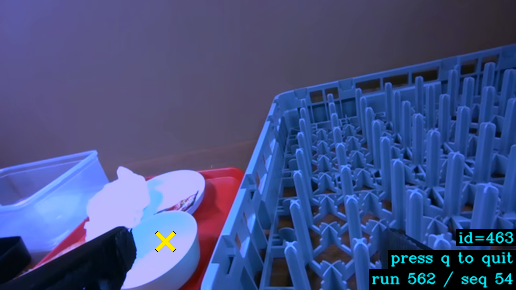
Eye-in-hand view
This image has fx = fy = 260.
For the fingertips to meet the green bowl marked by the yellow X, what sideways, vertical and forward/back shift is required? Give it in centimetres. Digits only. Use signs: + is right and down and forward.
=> -12.7, 20.5, 20.4
